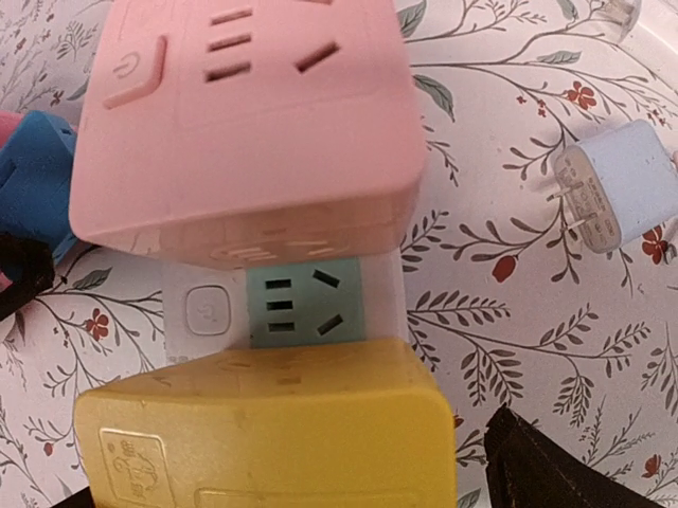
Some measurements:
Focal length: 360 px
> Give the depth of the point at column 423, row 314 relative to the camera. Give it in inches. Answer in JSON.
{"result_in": 5.0}
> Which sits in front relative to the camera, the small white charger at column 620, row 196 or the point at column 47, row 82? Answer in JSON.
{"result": "small white charger at column 620, row 196"}
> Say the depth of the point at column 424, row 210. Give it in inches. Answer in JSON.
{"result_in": 5.2}
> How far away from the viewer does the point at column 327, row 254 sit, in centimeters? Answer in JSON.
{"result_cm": 9.4}
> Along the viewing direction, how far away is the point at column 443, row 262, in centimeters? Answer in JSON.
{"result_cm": 12.9}
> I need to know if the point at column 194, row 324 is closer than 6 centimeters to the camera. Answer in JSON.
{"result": false}
